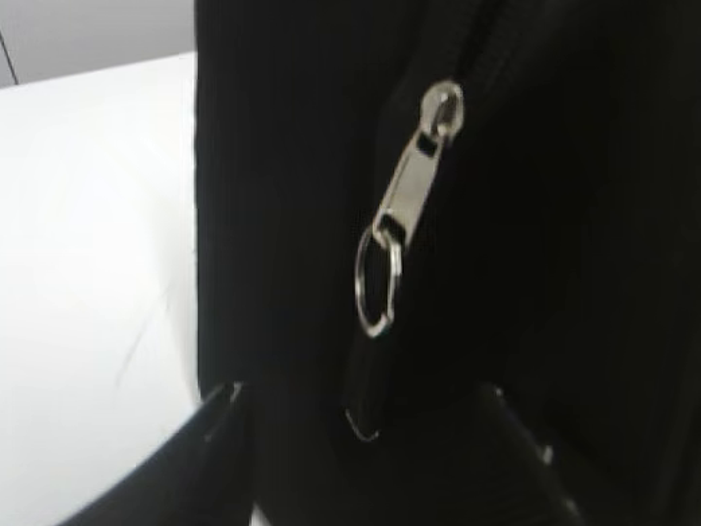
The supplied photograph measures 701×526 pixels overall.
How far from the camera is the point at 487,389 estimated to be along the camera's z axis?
0.379 feet

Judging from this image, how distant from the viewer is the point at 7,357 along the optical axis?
0.25 metres

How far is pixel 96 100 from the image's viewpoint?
395 millimetres

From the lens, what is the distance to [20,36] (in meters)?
0.47

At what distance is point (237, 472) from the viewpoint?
10.2 centimetres

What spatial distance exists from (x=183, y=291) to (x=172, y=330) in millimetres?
22

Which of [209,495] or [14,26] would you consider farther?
[14,26]

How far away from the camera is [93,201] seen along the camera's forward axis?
1.063ft

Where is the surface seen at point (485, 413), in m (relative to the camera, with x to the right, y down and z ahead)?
(0.022, 0.024, 0.107)

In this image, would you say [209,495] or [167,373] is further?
[167,373]

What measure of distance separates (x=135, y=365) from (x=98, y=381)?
0.047 ft

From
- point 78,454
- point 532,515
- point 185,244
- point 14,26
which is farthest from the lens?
point 14,26

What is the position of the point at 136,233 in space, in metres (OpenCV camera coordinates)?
(-0.100, -0.014, 0.309)

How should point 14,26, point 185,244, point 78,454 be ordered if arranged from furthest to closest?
point 14,26 → point 185,244 → point 78,454

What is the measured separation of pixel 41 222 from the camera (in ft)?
1.02

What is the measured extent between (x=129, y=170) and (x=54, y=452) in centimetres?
16.2

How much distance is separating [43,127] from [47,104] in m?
0.03

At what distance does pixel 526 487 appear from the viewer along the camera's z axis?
0.09 m

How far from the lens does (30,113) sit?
0.38m

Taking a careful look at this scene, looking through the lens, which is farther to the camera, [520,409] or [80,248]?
[80,248]

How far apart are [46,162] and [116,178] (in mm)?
41

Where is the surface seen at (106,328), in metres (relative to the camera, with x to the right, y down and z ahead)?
(-0.098, 0.026, 0.267)

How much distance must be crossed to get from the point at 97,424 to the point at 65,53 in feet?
1.16
